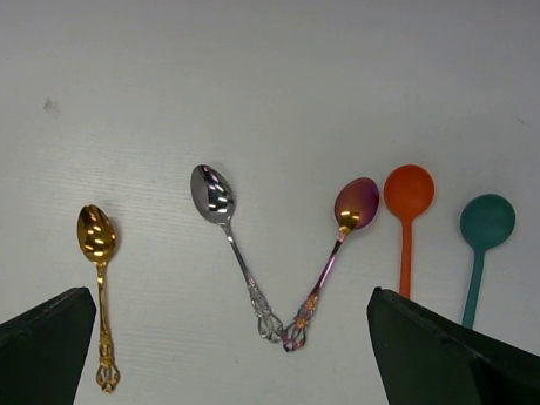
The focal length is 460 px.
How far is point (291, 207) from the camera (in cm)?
40.5
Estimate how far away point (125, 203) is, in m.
0.425
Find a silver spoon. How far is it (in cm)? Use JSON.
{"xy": [214, 203], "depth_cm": 39.8}
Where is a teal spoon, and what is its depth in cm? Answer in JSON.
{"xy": [487, 217], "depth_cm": 36.8}
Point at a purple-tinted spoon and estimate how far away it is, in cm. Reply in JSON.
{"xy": [357, 201], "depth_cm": 38.3}
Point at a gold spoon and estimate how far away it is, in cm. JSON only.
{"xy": [96, 236], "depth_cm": 40.3}
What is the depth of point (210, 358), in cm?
39.0
